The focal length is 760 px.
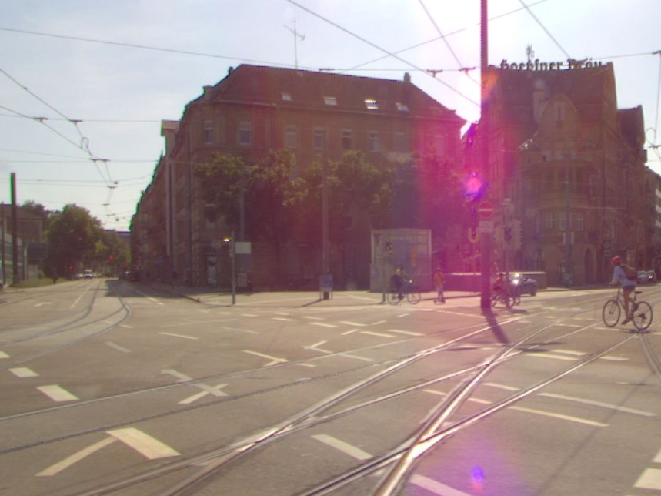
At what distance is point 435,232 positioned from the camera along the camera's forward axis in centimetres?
6459

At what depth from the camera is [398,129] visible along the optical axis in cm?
7268

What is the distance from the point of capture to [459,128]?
73.9 m

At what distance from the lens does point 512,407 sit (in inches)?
321

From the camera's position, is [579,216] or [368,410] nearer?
[368,410]

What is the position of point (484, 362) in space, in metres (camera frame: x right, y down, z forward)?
(2.54, 1.82, 12.23)

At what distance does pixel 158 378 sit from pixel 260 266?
57.5m

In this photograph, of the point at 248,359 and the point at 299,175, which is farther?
the point at 299,175

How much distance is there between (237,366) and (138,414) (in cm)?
406

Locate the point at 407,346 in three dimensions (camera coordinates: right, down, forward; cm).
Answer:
(158, 191, 1531)

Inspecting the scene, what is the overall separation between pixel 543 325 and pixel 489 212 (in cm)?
824

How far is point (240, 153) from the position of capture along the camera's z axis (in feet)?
225

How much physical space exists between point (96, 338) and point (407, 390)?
10.8 m

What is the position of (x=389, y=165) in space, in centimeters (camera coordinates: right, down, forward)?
(576, -754, 7232)

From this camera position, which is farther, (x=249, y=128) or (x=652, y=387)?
(x=249, y=128)

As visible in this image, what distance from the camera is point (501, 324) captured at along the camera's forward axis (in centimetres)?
2099

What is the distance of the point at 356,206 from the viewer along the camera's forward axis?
71404 millimetres

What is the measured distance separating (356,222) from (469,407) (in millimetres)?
63229

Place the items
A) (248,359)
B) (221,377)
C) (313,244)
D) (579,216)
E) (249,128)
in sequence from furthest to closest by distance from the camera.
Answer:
(579,216), (249,128), (313,244), (248,359), (221,377)

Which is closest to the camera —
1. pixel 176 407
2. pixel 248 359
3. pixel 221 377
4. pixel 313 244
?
pixel 176 407

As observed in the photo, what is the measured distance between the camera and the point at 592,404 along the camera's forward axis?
7950 mm

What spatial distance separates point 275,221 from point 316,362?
51.4 meters

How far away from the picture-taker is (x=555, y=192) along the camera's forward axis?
75261 mm
